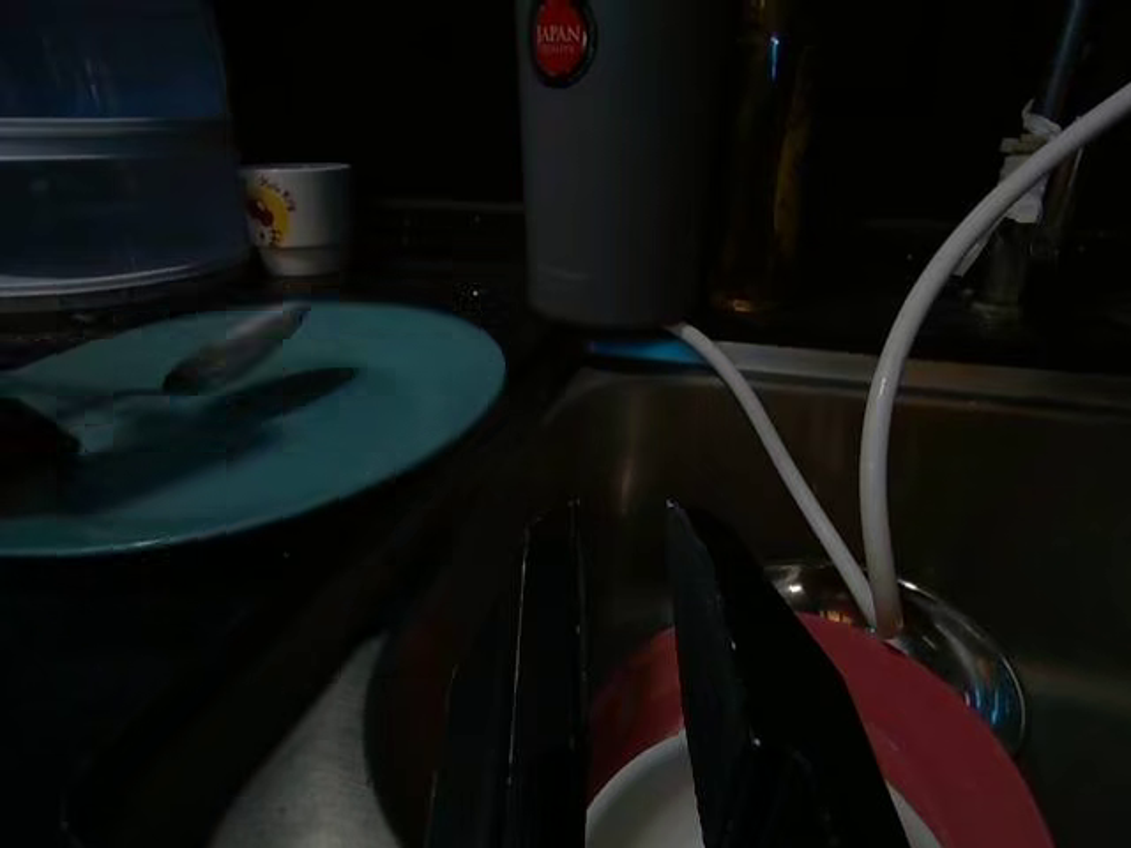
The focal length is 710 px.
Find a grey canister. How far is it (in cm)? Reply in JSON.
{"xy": [619, 75], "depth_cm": 38.2}
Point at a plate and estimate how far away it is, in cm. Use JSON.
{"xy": [375, 387], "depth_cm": 30.8}
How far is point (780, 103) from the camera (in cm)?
42.8
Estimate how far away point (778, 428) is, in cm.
43.5
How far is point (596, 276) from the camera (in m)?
0.42
